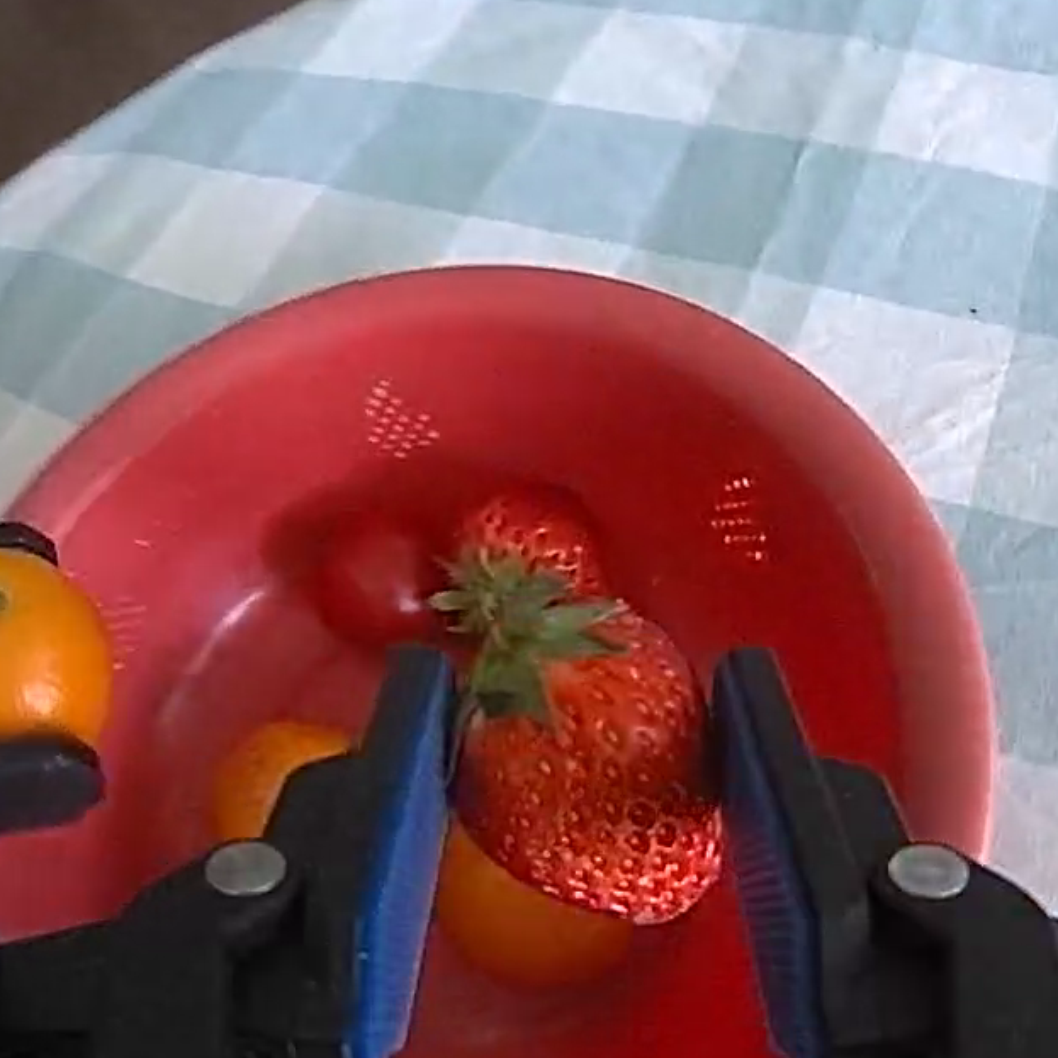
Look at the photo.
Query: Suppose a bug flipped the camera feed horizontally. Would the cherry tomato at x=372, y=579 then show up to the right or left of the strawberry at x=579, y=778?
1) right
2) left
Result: 1
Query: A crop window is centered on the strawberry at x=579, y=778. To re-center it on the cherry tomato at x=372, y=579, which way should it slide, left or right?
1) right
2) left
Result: 2
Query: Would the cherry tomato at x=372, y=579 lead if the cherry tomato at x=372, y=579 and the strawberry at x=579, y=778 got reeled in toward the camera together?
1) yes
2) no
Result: 2
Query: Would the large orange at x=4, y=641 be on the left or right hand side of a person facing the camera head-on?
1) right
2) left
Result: 1
